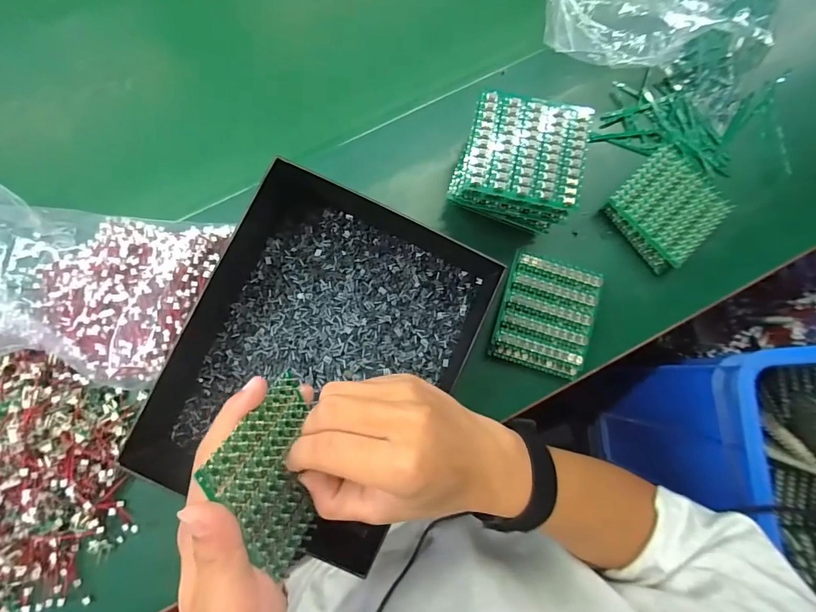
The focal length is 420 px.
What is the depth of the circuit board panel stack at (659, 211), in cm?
38.7
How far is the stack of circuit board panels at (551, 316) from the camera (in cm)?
37.5
